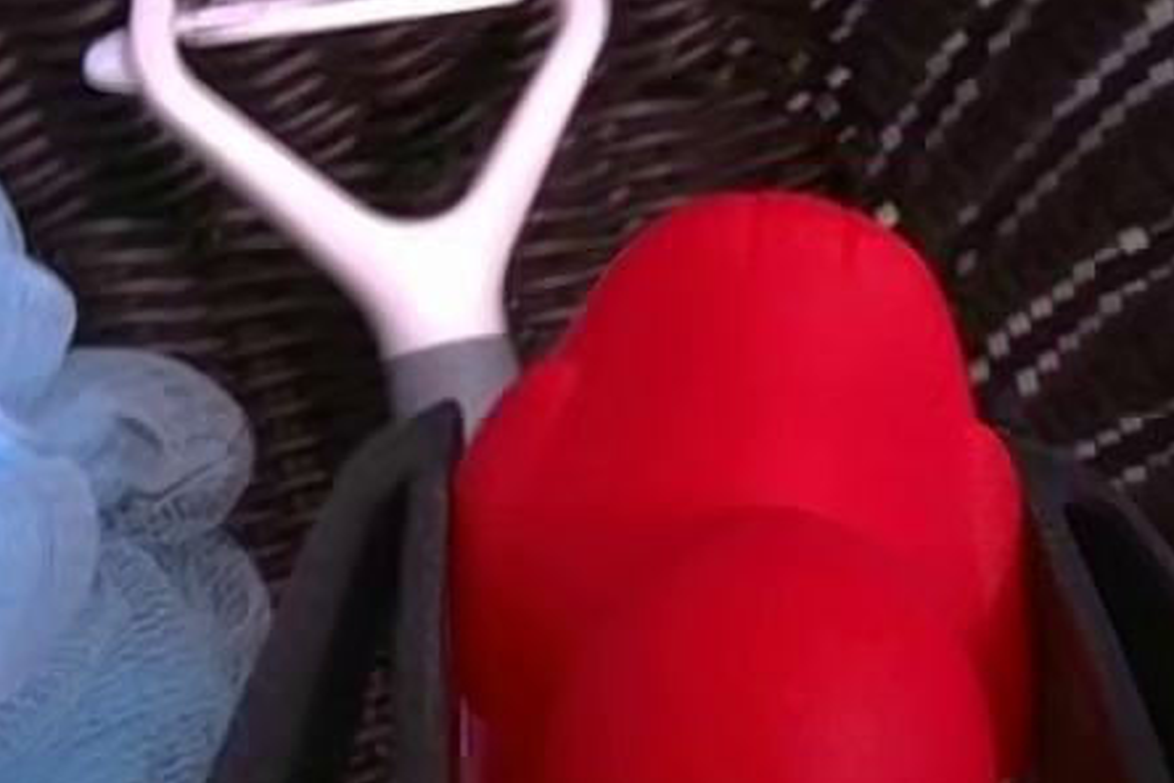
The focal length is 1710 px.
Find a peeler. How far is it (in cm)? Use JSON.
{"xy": [416, 268], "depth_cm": 23.1}
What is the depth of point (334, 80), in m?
0.265
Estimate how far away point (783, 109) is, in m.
0.287
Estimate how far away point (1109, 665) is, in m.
0.096
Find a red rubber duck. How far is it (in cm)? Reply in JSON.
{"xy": [746, 659], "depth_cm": 9.1}
